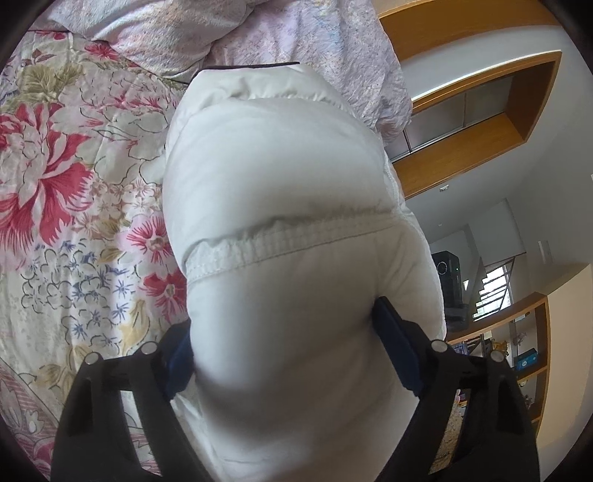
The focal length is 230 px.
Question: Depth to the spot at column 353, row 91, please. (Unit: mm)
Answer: about 333 mm

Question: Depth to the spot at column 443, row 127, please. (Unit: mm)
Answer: about 1211 mm

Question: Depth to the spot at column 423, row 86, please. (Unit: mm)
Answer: about 523 mm

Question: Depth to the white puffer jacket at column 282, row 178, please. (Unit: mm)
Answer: about 87 mm

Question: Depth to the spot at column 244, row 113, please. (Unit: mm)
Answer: about 89 mm

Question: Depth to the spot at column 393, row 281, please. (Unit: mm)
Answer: about 104 mm

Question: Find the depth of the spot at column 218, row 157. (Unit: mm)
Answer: about 85 mm

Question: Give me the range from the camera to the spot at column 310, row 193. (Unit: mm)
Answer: about 91 mm

